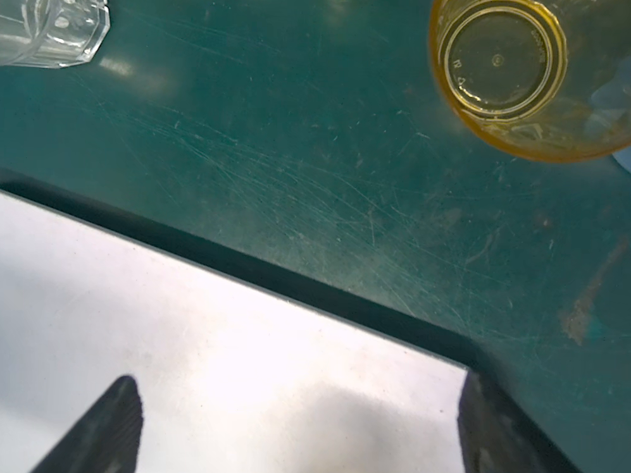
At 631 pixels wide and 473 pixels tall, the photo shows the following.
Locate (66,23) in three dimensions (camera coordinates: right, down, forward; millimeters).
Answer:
(-141, -113, 217)

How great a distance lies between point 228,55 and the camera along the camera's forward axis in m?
0.24

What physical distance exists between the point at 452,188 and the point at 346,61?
0.09 m

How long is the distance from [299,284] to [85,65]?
194 millimetres

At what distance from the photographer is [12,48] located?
0.20 metres

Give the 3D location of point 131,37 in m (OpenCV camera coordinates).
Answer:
(-0.119, -0.120, 0.252)

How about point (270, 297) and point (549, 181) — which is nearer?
point (549, 181)

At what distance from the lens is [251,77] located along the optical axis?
0.24m

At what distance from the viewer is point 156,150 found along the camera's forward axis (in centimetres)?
26.4

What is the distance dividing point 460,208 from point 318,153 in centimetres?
8.4

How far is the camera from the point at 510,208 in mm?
237

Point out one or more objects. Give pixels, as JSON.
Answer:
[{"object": "amber glass", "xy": [568, 21]}]

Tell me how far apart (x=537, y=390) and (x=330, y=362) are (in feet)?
0.36

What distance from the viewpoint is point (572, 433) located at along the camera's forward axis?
25.6 cm

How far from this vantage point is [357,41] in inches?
9.07

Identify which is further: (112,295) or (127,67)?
(112,295)

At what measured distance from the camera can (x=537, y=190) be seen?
23.3cm

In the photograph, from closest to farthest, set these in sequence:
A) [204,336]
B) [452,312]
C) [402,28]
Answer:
[402,28] < [452,312] < [204,336]
